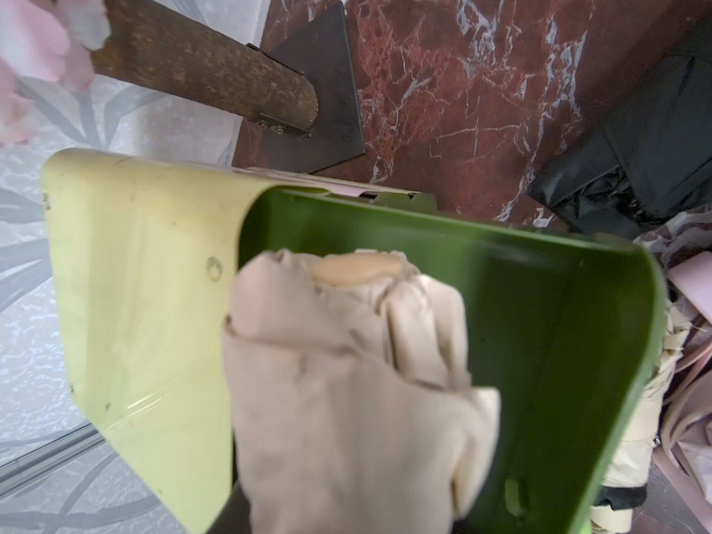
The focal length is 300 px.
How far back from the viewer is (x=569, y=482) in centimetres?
8.9

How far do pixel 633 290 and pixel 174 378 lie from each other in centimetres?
17.8

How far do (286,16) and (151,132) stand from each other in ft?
0.692

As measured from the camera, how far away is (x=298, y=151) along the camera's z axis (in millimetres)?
362

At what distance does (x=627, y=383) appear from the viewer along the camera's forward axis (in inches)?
2.86

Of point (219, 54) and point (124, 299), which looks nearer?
point (124, 299)

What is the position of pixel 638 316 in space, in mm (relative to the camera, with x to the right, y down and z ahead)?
(67, 11, 75)

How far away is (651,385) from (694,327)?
56 mm

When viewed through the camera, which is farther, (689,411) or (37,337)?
(37,337)

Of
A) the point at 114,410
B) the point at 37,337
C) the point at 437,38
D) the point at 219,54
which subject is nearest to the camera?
the point at 114,410

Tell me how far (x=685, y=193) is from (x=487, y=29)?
0.177m

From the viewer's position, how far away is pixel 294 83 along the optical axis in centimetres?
30.3

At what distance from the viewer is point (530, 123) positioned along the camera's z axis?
245 mm

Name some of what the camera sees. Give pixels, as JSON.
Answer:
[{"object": "beige umbrella", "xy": [348, 393]}]

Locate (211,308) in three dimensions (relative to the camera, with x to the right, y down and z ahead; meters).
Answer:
(-0.059, 0.016, 0.120)

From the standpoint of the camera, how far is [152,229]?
13.4 centimetres

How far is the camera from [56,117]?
296 mm

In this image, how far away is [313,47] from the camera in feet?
1.082
